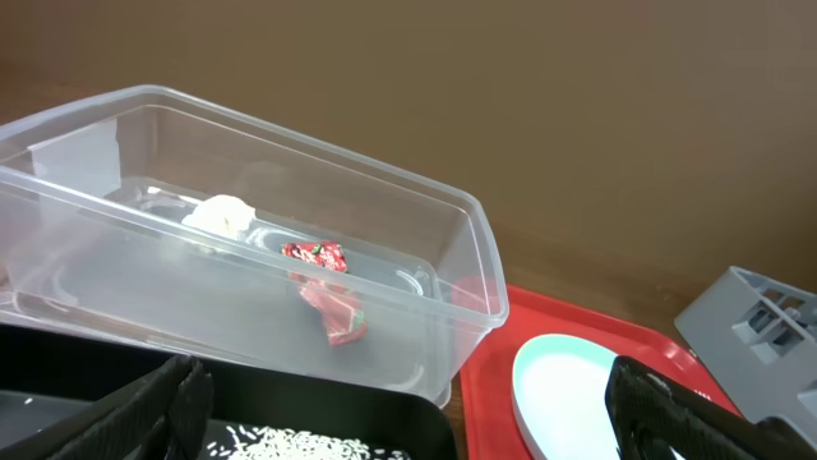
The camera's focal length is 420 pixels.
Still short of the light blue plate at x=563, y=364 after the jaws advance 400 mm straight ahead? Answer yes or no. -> No
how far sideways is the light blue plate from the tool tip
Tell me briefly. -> Best guess: 143 mm to the right.
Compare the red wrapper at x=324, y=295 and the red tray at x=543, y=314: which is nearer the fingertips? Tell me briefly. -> The red wrapper is nearest.
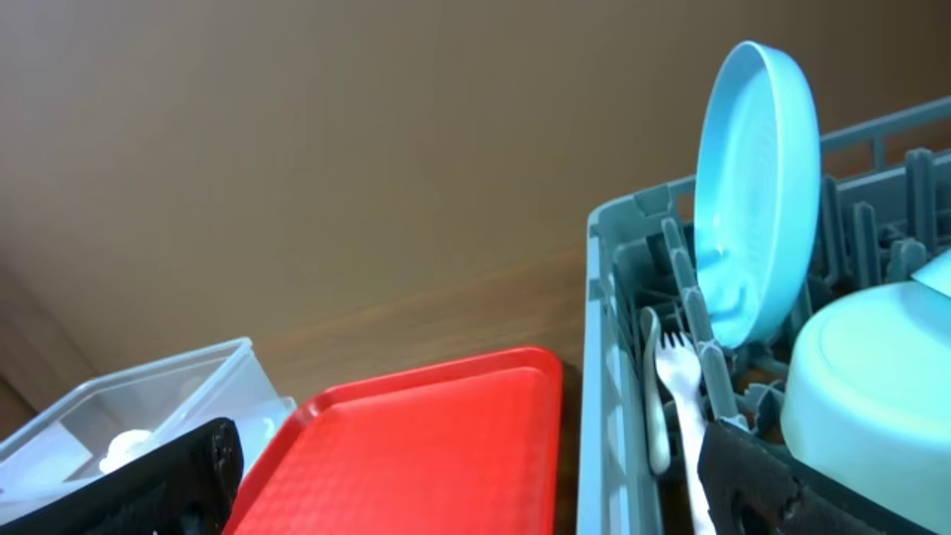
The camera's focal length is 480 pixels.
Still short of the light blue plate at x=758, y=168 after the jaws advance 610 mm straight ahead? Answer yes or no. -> No
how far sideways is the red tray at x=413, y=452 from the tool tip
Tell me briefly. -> Best guess: 48 mm to the left.
